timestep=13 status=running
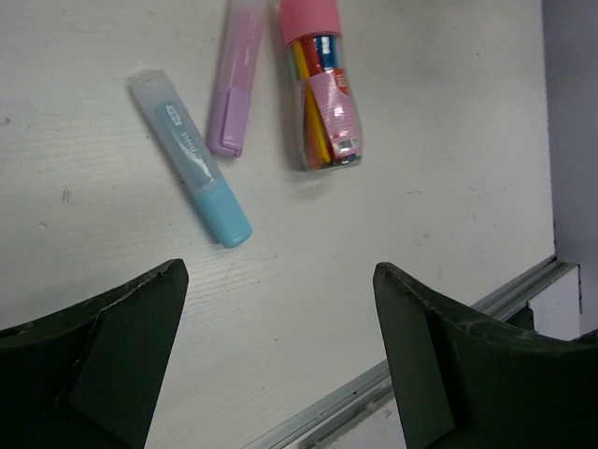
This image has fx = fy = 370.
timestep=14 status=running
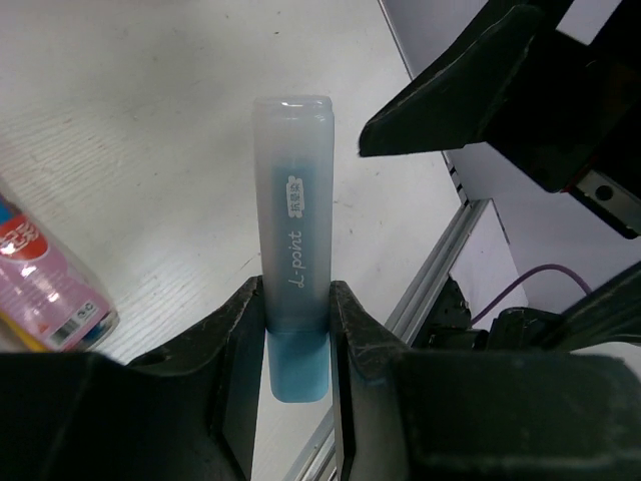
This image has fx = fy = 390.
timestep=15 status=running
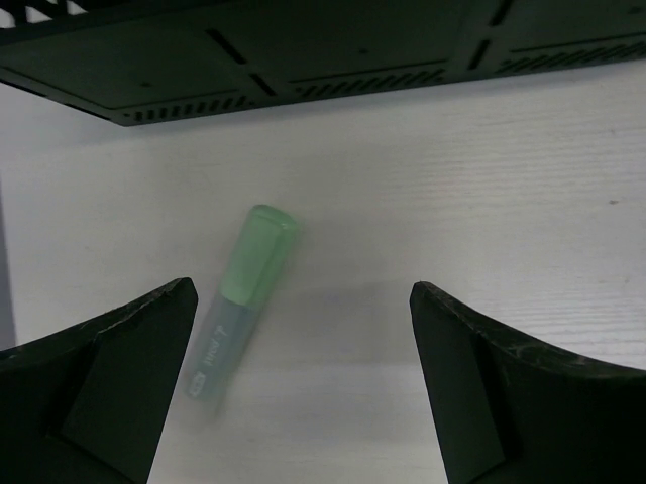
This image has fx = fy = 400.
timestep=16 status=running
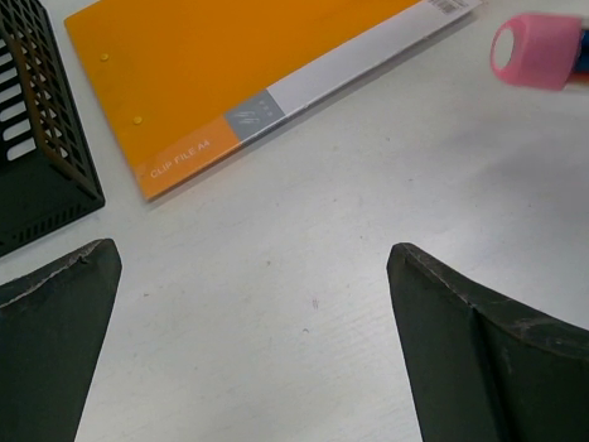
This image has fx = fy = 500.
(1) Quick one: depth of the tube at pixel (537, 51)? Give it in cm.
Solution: 27.7
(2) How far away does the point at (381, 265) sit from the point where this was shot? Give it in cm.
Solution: 34.8
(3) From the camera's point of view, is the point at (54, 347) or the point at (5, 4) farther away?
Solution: point at (5, 4)
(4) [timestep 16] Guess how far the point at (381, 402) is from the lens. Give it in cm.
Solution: 31.7
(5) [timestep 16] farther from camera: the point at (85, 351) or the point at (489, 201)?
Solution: point at (489, 201)
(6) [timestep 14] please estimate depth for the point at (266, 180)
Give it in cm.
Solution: 11.6
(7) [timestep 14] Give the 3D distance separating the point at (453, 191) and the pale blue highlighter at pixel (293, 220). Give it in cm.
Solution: 48.5
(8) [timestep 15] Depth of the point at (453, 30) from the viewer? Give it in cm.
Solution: 12.5
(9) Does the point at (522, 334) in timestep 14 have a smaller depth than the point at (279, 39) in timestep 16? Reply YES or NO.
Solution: YES
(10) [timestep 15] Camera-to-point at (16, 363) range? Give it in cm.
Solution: 7.1
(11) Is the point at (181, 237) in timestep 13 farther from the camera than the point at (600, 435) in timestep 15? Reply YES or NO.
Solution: YES
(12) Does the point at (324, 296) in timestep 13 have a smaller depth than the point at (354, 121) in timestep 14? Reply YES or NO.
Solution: YES
